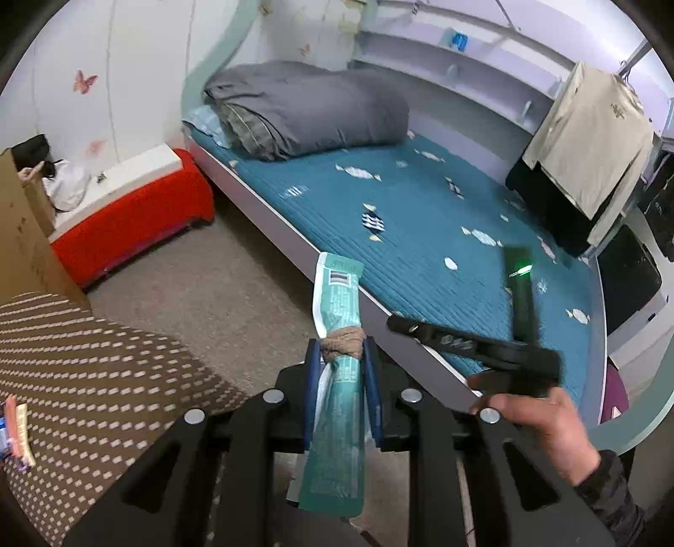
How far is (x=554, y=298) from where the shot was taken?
2.246ft

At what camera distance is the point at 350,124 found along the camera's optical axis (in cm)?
90.5

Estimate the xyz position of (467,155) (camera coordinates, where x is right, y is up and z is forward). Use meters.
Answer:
(0.750, 0.738, 1.258)

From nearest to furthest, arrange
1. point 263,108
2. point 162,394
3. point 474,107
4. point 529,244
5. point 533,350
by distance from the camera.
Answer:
1. point 162,394
2. point 533,350
3. point 263,108
4. point 529,244
5. point 474,107

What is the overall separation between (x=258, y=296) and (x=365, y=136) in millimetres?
810

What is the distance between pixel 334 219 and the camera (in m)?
0.691

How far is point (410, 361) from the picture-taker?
582 mm

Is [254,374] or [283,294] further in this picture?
[283,294]

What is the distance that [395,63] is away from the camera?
113.8 centimetres

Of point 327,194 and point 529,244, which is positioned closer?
point 327,194

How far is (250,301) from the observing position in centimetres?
96.7

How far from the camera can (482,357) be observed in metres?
0.159

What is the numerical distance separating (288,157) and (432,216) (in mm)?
543

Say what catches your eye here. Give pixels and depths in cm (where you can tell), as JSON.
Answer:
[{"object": "bed", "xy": [421, 219], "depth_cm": 77.5}, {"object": "teal wrapper", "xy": [337, 421], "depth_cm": 9.3}, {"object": "dotted table", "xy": [105, 379]}]

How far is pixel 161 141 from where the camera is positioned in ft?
3.050

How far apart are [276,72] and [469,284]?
1.203m

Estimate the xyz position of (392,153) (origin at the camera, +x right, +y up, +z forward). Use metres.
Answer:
(0.248, 0.592, 1.085)

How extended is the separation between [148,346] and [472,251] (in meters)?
0.810
